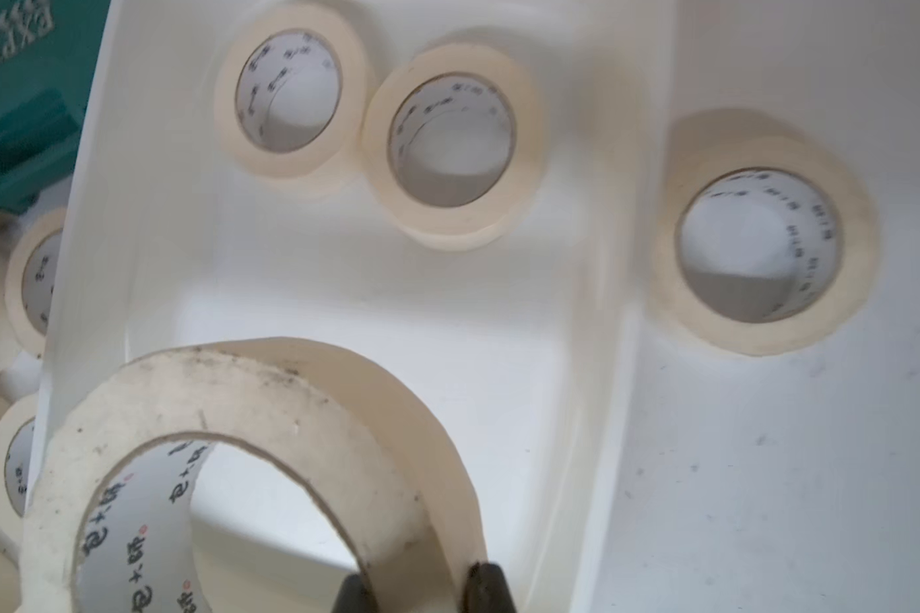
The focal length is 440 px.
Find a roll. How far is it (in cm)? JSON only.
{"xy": [453, 182], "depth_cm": 30.8}
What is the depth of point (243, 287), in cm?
33.8
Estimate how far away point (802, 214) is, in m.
0.264
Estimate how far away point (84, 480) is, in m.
0.100
